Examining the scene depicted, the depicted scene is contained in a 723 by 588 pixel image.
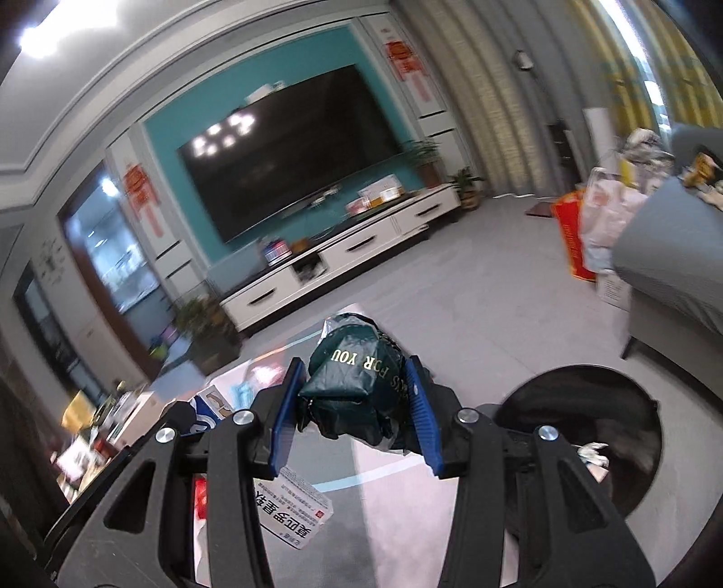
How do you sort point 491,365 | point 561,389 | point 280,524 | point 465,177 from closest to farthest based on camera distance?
point 280,524 → point 561,389 → point 491,365 → point 465,177

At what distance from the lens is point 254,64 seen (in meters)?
1.68

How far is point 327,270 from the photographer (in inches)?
82.04

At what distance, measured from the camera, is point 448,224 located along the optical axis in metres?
2.26

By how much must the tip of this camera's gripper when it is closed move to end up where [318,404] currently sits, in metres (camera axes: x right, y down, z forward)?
(-0.015, 0.003, -0.037)

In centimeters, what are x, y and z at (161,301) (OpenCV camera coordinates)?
(-298.7, 12.5, 345.9)

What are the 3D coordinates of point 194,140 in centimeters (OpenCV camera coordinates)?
(-135.6, -126.7, 175.2)

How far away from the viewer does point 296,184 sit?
6.794 ft

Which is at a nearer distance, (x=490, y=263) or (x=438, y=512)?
(x=438, y=512)

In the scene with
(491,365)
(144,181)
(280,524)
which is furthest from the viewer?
(144,181)

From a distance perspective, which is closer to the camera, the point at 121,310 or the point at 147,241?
the point at 147,241

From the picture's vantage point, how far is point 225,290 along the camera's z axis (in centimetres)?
203.1

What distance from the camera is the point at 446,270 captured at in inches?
63.06

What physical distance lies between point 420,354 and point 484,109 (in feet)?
7.23

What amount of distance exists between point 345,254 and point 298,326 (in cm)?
63.9

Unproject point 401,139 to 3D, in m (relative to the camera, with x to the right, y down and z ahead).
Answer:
(0.377, -1.361, 2.176)

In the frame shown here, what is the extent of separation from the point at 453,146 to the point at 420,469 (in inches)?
106.80

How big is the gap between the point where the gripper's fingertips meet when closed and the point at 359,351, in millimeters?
36

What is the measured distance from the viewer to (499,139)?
6.425 feet

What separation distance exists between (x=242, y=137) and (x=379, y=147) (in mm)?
1144

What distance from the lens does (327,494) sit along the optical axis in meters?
0.28

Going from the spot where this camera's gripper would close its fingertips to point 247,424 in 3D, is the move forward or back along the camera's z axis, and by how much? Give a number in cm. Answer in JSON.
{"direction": "back", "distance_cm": 5.8}

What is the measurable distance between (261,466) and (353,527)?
10.72 inches

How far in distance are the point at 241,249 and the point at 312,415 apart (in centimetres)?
208.2

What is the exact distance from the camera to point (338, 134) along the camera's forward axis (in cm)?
201.2

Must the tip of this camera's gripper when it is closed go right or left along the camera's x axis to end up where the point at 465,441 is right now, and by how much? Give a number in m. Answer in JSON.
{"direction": "right", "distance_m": 0.029}
